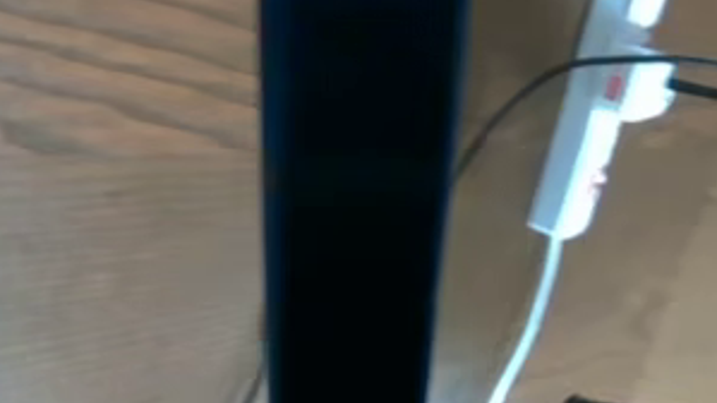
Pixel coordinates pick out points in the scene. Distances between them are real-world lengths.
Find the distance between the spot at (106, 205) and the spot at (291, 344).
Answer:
10.7 in
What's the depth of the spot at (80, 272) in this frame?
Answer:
12.3 in
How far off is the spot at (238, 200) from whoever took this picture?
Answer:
14.3 in
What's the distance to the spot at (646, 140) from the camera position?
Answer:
28.5 in
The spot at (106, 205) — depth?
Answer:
12.2 in
